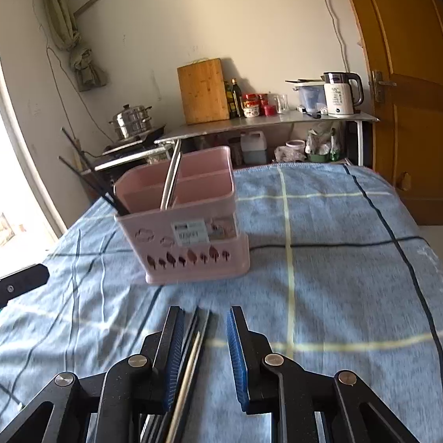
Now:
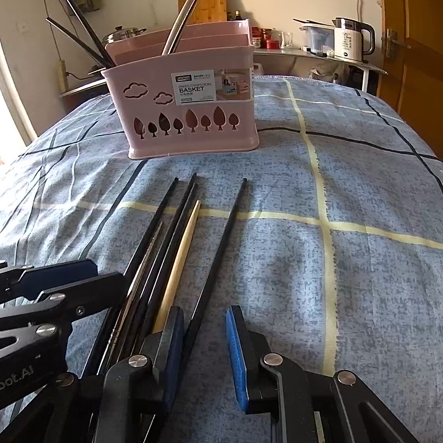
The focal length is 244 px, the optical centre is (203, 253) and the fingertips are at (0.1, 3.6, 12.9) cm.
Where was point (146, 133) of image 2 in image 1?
[158, 266]
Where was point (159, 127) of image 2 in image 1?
[167, 261]
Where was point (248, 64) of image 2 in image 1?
[231, 209]
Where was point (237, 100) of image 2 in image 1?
[225, 240]
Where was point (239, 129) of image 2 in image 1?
[231, 260]
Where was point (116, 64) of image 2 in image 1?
[126, 208]
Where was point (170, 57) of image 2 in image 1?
[168, 210]
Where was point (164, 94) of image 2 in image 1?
[167, 238]
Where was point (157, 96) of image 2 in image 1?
[162, 240]
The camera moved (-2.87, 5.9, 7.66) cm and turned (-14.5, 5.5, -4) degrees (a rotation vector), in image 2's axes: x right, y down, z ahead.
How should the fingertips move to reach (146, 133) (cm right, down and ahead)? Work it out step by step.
In image 1: (158, 266)
Lens distortion: too large to triangulate
Depth ≈ 23.0 cm
Right of the camera ≈ -6.0 cm
Down from the camera ≈ -12.6 cm
Offset = (right, down, depth) - fingertips = (-6.0, -12.6, 23.0) - (0.1, 3.6, 12.9) = (-6.1, -16.2, 10.1) cm
Between the fingers? no
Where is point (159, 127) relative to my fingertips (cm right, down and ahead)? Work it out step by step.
In image 1: (167, 261)
Lens distortion: too large to triangulate
Depth ≈ 22.4 cm
Right of the camera ≈ -4.6 cm
Down from the camera ≈ -13.0 cm
Offset = (right, down, depth) - fingertips = (-4.6, -13.0, 22.4) - (0.1, 3.6, 12.9) = (-4.7, -16.6, 9.5) cm
Between the fingers? no
